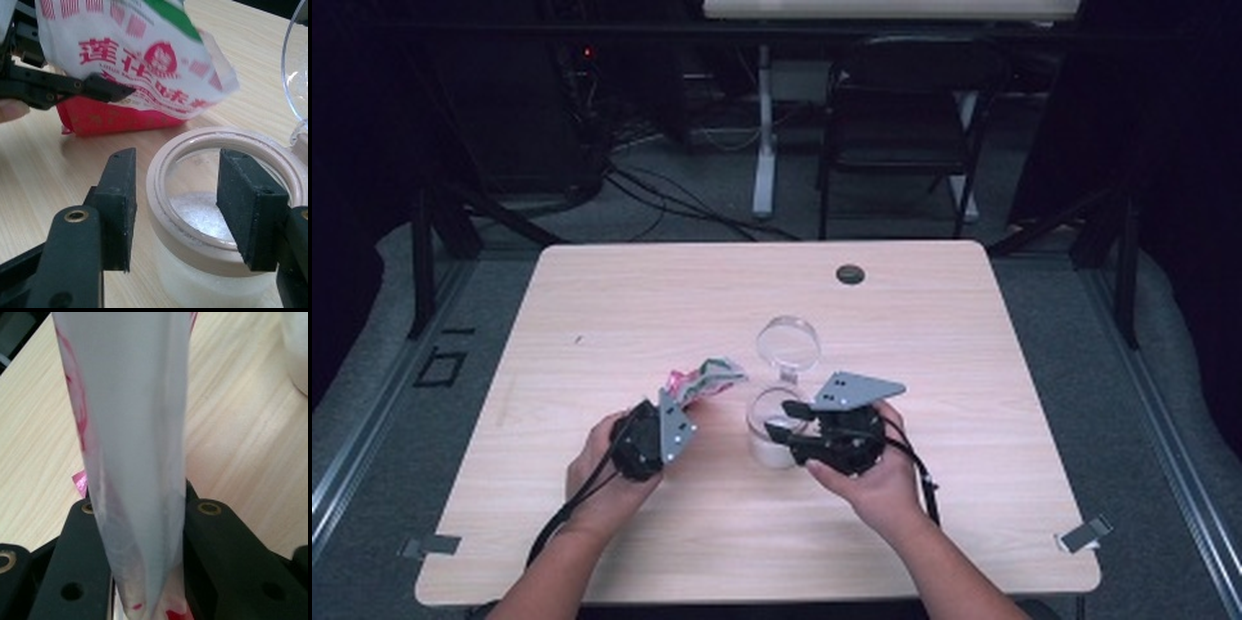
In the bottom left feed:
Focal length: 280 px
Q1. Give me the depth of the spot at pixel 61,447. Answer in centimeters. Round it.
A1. 25cm

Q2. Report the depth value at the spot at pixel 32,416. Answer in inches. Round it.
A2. 12in

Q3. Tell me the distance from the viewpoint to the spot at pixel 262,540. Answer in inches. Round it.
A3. 6in

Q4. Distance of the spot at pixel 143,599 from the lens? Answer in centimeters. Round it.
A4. 7cm

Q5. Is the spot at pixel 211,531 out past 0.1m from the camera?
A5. Nope

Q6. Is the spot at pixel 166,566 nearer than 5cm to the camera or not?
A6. Nope

